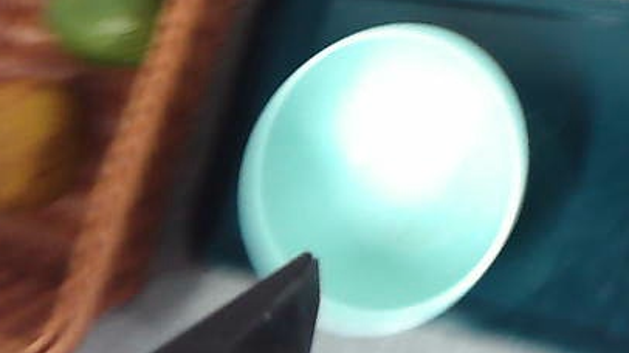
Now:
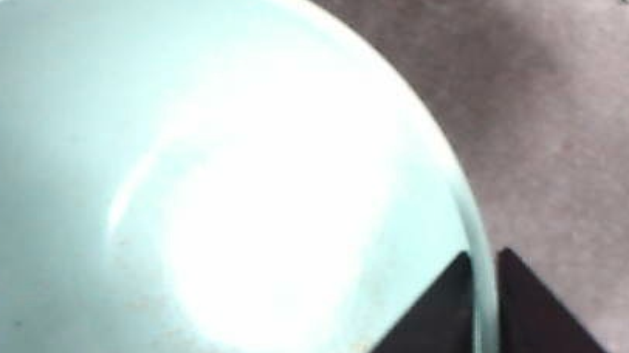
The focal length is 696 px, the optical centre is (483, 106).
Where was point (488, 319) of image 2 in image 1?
moved
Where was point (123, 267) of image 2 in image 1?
out of view
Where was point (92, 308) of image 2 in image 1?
out of view
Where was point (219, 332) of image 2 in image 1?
out of view
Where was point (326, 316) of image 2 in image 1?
out of view
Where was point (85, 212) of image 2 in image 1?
out of view
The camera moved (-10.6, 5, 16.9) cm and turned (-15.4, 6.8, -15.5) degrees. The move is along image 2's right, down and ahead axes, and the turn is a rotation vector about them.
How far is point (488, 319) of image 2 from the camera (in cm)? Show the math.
In image 1: it moved, so can't triangulate
Depth ≈ 10.1 cm
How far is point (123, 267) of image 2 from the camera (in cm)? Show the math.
In image 1: out of view, so can't triangulate
Depth ≈ 15.3 cm
